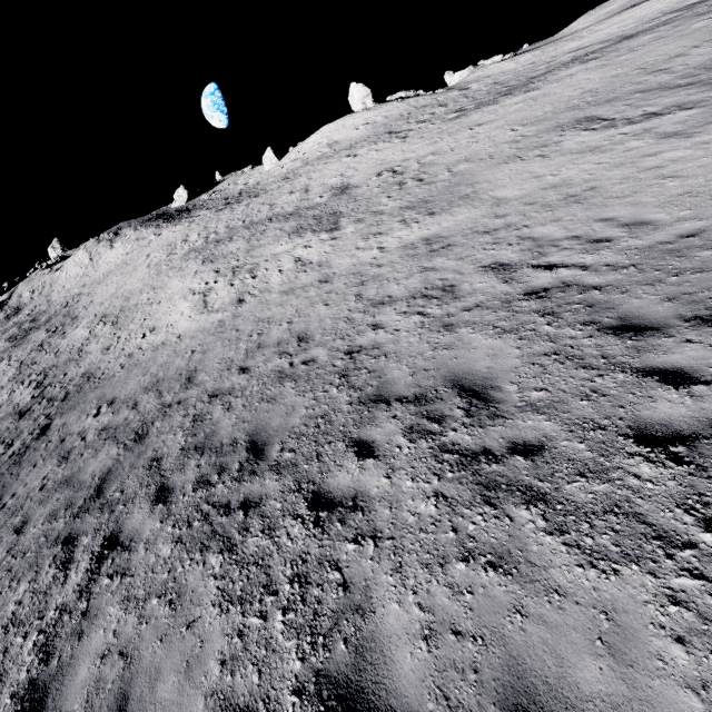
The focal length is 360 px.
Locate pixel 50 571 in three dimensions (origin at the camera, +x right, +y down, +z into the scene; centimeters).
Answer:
(-532, 375, 620)

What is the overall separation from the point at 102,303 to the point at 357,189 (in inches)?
848

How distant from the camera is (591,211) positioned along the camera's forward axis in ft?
29.3

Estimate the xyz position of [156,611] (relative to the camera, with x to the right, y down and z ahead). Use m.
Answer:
(-2.61, 3.34, 4.65)

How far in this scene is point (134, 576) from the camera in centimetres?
531

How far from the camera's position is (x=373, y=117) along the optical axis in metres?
38.6

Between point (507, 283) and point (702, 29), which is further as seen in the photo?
point (702, 29)

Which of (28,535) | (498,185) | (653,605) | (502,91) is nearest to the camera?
(653,605)

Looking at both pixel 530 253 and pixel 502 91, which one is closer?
pixel 530 253

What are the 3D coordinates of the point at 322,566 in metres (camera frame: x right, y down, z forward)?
(-0.40, 2.50, 4.22)

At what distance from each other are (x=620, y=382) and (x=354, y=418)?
3926 mm

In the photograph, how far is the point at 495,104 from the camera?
2344 centimetres

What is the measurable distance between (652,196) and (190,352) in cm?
1450

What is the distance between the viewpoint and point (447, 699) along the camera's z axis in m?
2.83

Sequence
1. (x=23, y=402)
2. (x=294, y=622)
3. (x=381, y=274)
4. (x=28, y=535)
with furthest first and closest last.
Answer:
(x=23, y=402) → (x=381, y=274) → (x=28, y=535) → (x=294, y=622)

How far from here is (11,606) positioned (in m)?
5.87

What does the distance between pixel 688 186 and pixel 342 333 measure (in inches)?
337

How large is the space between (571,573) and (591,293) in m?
5.08

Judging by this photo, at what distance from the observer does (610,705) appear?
246cm

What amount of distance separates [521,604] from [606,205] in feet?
31.3

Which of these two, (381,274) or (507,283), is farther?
(381,274)

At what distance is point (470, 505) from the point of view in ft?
13.4

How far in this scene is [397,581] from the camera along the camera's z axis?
373cm
